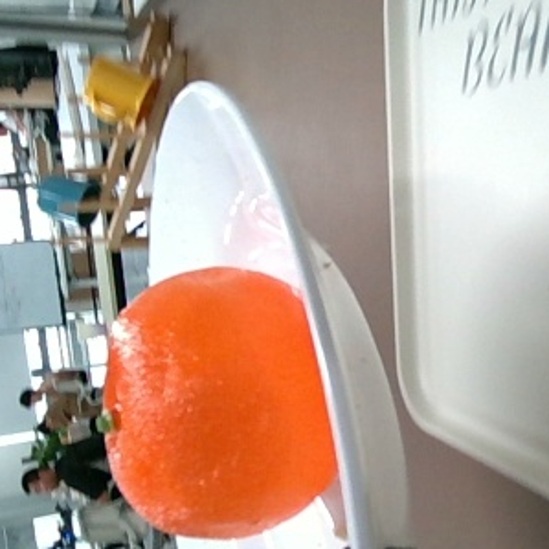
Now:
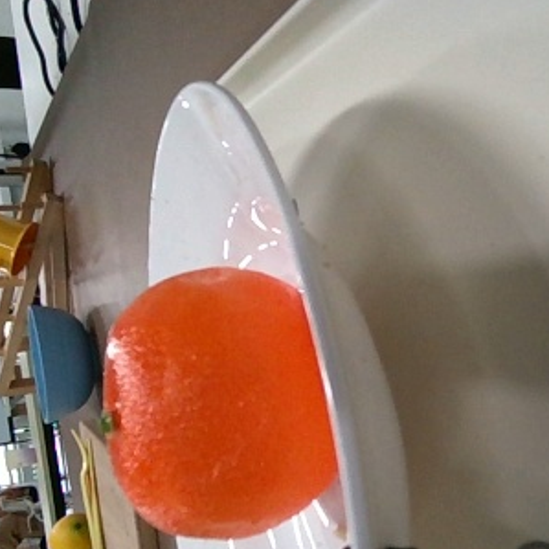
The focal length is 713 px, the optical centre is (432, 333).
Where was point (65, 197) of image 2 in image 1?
[190, 51]
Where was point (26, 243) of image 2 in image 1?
[149, 96]
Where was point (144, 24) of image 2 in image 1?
out of view
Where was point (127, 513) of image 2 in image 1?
hidden
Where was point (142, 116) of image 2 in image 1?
out of view
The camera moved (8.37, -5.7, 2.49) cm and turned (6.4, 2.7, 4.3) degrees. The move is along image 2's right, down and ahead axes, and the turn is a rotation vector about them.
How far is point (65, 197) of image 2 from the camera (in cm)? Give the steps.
Match in image 1: (190, 51)
Lens distortion: small
With the camera's turn undone = (190, 51) rotated by (-6.4, -2.7, -4.3) degrees = (144, 155)
Shift in x = 144 - 65 = 79 px
Pixels from centre = 144 - 432 = -288 px
Depth = (focal length · move right - pixels from centre · move ahead) / shift = (713 · 8.37 - (-288) · 2.49) / 79 = (5967.81 - (-717.12)) / 79 = 6684.93 / 79 = 84.6 cm
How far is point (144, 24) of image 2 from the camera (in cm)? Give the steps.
Match in image 1: out of view, so can't triangulate
Depth by eye ≈ 42.9 cm
